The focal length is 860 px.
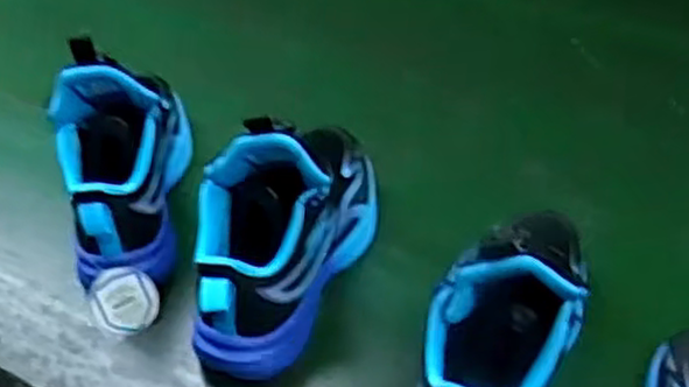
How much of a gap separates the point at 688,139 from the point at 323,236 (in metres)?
0.358

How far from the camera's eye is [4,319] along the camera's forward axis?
0.628 metres

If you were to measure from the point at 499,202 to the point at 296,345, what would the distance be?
239 millimetres

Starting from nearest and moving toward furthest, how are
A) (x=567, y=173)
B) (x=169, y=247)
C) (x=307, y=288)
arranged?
(x=307, y=288) < (x=169, y=247) < (x=567, y=173)

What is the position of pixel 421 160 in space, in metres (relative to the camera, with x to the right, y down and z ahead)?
(0.067, -0.029, 0.770)

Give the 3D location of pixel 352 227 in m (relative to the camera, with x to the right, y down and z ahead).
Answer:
(0.006, 0.026, 0.642)

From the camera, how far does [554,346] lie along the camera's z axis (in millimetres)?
482

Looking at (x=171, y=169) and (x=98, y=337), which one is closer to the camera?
(x=98, y=337)

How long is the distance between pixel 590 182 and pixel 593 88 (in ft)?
0.378

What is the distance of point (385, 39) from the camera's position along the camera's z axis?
86.9 cm

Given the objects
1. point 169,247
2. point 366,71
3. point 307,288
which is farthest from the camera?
point 366,71

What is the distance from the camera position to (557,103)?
80.1 centimetres

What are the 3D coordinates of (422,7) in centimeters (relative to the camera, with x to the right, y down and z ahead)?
(7.9, -19.0, 90.3)

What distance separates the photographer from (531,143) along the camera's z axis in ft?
2.545

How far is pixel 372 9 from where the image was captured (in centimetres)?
89.7

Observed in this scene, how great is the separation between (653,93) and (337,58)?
0.289 metres

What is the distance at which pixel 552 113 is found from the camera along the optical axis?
795mm

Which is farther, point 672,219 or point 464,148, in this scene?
point 464,148

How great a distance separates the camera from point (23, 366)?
0.600 meters

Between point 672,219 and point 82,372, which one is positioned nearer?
point 82,372

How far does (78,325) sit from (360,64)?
38.0 centimetres

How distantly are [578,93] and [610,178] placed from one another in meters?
0.106

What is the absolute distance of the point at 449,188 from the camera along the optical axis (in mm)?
745
